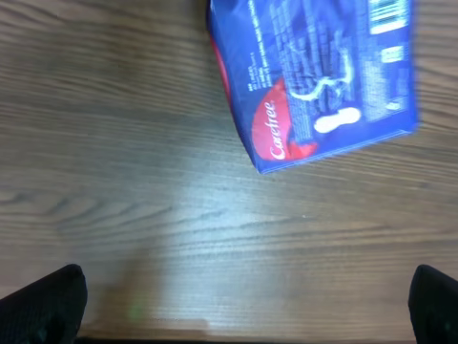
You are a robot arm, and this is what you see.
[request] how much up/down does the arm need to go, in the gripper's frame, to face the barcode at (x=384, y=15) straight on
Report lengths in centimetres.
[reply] According to the wrist camera, the barcode at (x=384, y=15) sits relative to the claw's center line at 7.5 centimetres up.
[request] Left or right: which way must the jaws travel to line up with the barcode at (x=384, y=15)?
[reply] Compared with the jaws, the barcode at (x=384, y=15) is off to the right.
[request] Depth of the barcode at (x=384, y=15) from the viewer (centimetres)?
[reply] Seen from the camera, the barcode at (x=384, y=15) lies at a depth of 17.5 centimetres.
